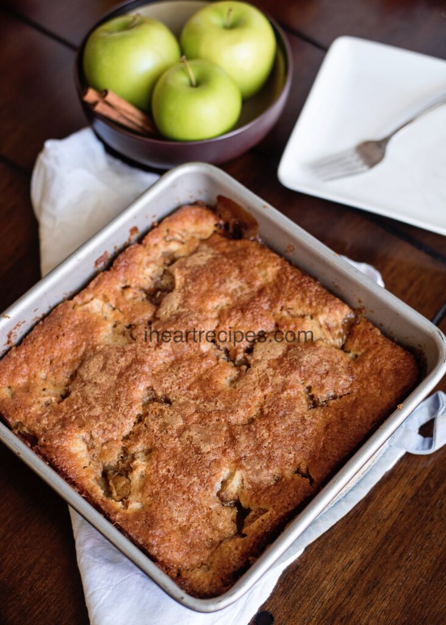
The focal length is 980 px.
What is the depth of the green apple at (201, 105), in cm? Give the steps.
Edges: (151, 100), (242, 100)
True size ≈ 6.8 cm
Size in pixels = 242 − 151 = 91 px
Distance = focal length × true size / size in pixels = 980 × 6.8 / 91 = 73.2 cm
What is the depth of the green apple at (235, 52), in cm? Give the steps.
Edges: (189, 19), (268, 76)
True size ≈ 7.8 cm
Size in pixels = √((268 − 189)² + (76 − 19)²) = 97 px
Distance = focal length × true size / size in pixels = 980 × 7.8 / 97 = 78.8 cm
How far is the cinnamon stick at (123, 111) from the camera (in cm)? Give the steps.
Edges: (84, 93), (156, 133)
True size ≈ 6.4 cm
Size in pixels = √((156 − 84)² + (133 − 93)²) = 82 px
Distance = focal length × true size / size in pixels = 980 × 6.4 / 82 = 76.5 cm
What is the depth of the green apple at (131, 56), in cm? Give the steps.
Edges: (93, 31), (173, 65)
True size ≈ 6.8 cm
Size in pixels = √((173 − 93)² + (65 − 31)²) = 87 px
Distance = focal length × true size / size in pixels = 980 × 6.8 / 87 = 76.6 cm
